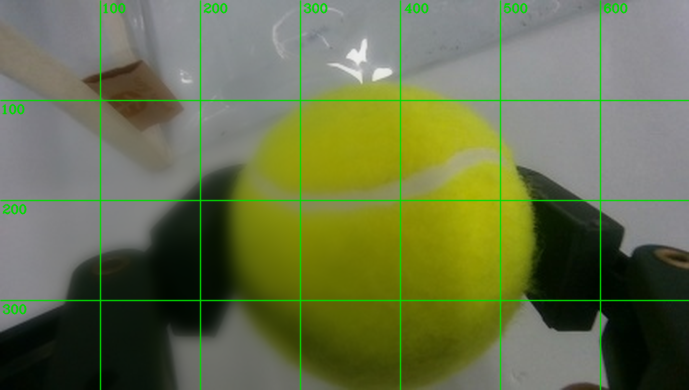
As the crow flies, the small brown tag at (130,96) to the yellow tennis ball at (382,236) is 0.101 m.
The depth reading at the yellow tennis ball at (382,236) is 0.062 m.
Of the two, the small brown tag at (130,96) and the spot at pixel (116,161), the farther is the spot at pixel (116,161).
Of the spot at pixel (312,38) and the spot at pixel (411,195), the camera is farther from the spot at pixel (312,38).
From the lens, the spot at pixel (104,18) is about 0.176 m away.
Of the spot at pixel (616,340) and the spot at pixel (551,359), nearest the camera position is the spot at pixel (616,340).
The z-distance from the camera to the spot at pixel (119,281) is 0.064 m.
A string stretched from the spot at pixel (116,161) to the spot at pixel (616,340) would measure 0.187 m.
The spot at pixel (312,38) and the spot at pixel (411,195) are 0.128 m apart.
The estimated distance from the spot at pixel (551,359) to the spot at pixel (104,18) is 0.251 m.
